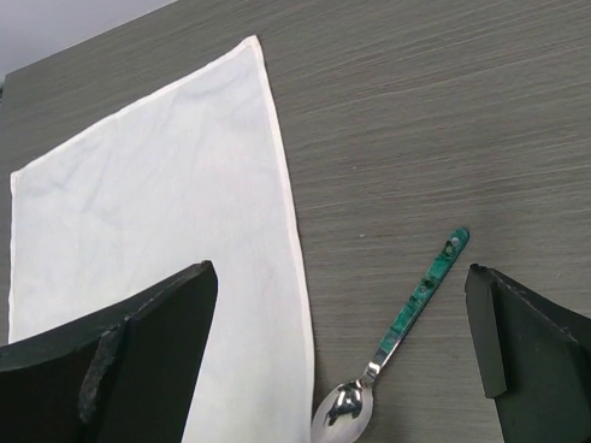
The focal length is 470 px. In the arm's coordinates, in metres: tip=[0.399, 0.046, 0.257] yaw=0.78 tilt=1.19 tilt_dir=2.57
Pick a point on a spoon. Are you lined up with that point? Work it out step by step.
Spoon: at (341, 419)
Going straight down, the gripper lands at: (496, 316)
Offset right in the image ≈ -0.119 m
Offset up in the image ≈ -0.078 m
Image right, in the arm's axes = (cos(yaw), sin(yaw)) = (cos(0.78), sin(0.78)) = (0.711, 0.703)
Image up, in the arm's axes = (-sin(yaw), cos(yaw)) = (-0.703, 0.711)
Move = offset right * image right + offset up * image up = -0.119 * (0.711, 0.703) + (-0.078) * (-0.703, 0.711) = (-0.030, -0.139) m
Target = tip + move = (0.399, 0.046) + (-0.030, -0.139) = (0.369, -0.093) m
Distance to move = sqrt((-0.030)^2 + (-0.139)^2) = 0.142 m
Lined up (within 0.02 m)? 0.142 >= 0.02, so no
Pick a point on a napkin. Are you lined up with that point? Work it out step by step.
Napkin: at (175, 183)
Going straight down, the gripper lands at: (496, 316)
Offset right in the image ≈ -0.348 m
Offset up in the image ≈ 0.157 m
Image right, in the arm's axes = (cos(yaw), sin(yaw)) = (cos(0.78), sin(0.78)) = (0.711, 0.703)
Image up, in the arm's axes = (-sin(yaw), cos(yaw)) = (-0.703, 0.711)
Move = offset right * image right + offset up * image up = -0.348 * (0.711, 0.703) + 0.157 * (-0.703, 0.711) = (-0.358, -0.133) m
Target = tip + move = (0.399, 0.046) + (-0.358, -0.133) = (0.041, -0.087) m
Distance to move = sqrt((-0.358)^2 + (-0.133)^2) = 0.382 m
Lined up (within 0.02 m)? 0.382 >= 0.02, so no
